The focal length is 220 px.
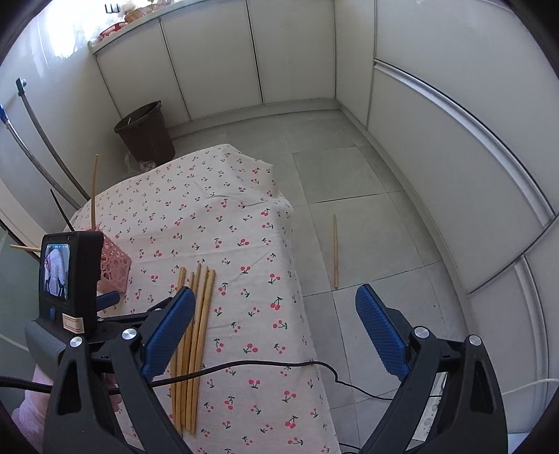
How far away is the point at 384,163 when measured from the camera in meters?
0.781

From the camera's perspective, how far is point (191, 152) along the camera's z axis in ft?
3.211

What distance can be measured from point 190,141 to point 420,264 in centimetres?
118.9

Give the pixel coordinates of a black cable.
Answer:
(280, 365)

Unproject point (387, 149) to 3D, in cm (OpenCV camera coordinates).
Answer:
(41.1, -29.8, 67.8)

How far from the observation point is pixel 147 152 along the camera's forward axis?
2.721ft

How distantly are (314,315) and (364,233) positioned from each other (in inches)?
11.35

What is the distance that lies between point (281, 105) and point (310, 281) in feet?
3.126

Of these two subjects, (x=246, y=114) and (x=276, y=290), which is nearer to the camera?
(x=276, y=290)

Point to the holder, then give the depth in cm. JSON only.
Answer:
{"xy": [115, 269], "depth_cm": 27.7}

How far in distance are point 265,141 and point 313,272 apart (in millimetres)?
673

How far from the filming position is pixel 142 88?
77.2cm

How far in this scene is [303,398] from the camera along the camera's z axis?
18.9 cm

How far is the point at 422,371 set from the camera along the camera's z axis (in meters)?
0.047

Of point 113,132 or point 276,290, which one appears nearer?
point 276,290

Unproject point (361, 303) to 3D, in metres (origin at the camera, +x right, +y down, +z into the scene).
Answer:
(0.046, 0.039, 0.106)

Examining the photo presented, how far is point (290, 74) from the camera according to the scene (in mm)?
878

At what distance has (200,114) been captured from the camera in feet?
3.264

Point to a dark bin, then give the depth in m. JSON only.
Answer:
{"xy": [145, 133], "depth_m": 0.754}

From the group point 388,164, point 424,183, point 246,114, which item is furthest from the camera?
point 246,114
